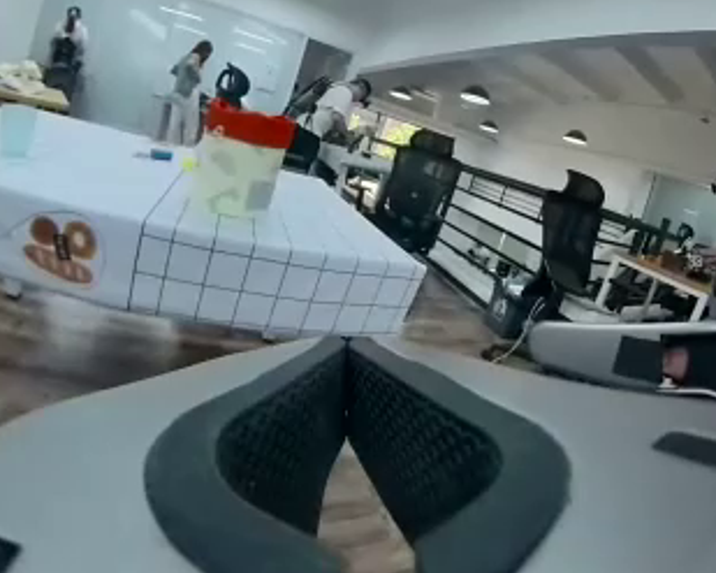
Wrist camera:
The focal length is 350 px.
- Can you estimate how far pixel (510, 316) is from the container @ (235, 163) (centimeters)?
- That's roughly 211.5 cm.
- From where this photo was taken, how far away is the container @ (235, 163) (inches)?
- Close to 24.2 in.
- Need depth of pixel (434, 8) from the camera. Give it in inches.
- Somewhere near 133.2 in.
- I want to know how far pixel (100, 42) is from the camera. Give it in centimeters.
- Its depth is about 366.2 cm.
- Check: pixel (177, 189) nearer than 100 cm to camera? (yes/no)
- Yes.
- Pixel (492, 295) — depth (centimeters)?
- Depth: 245.1 cm.
